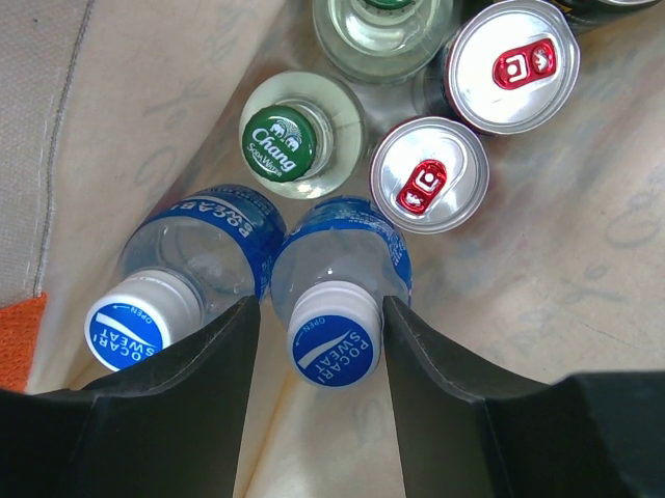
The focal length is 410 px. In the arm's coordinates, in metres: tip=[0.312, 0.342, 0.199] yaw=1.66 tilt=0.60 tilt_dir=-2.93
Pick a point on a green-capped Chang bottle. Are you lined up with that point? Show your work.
Green-capped Chang bottle: pixel (301, 119)
Where the gripper would land if lowered straight down: (318, 305)
Offset right in the image: about -0.005 m
Offset up in the image: about 0.065 m
Image right, in the arm's axes = (cos(yaw), sin(yaw)) = (cos(1.66), sin(1.66)) = (-0.089, 0.996)
Image up, in the arm's axes = (-sin(yaw), cos(yaw)) = (-0.996, -0.089)
Move = offset right * image right + offset up * image up = -0.005 * (-0.089, 0.996) + 0.065 * (-0.996, -0.089) = (-0.064, -0.011) m
New position = tip + move = (0.312, 0.342) + (-0.064, -0.011) = (0.248, 0.331) m
Distance to move = sqrt((-0.064)^2 + (-0.011)^2) = 0.065 m
Lined up (within 0.02 m)? 0.065 >= 0.02, so no
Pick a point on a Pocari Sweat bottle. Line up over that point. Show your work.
Pocari Sweat bottle: pixel (202, 254)
Where the gripper would land if lowered straight down: (318, 305)
Offset right in the image: about -0.044 m
Offset up in the image: about 0.017 m
Image right, in the arm's axes = (cos(yaw), sin(yaw)) = (cos(1.66), sin(1.66)) = (-0.089, 0.996)
Image up, in the arm's axes = (-sin(yaw), cos(yaw)) = (-0.996, -0.089)
Move = offset right * image right + offset up * image up = -0.044 * (-0.089, 0.996) + 0.017 * (-0.996, -0.089) = (-0.013, -0.045) m
New position = tip + move = (0.312, 0.342) + (-0.013, -0.045) = (0.299, 0.297) m
Distance to move = sqrt((-0.013)^2 + (-0.045)^2) = 0.047 m
Lined up already (within 0.02 m)? 0.047 >= 0.02, so no
